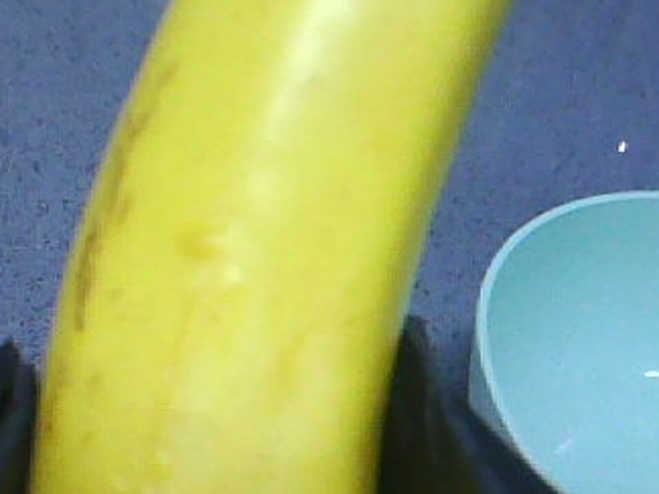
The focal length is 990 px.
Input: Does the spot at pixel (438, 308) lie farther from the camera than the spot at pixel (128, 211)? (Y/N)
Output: Y
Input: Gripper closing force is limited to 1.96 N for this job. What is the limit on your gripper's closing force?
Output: 1.96 N
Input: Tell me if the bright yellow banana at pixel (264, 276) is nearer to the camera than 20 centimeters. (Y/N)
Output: Y
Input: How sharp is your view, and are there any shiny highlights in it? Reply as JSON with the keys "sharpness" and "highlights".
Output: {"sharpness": "somewhat soft", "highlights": true}
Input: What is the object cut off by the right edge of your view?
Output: A pale blue-green bowl
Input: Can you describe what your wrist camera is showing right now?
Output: A large yellow banana fills much of the view, running from the bottom left up towards the top. A pale blue-green bowl is partly visible at the right edge. Both are seen against a speckled blue-grey surface, with dark shapes at the bottom that are probably your gripper's fingers.
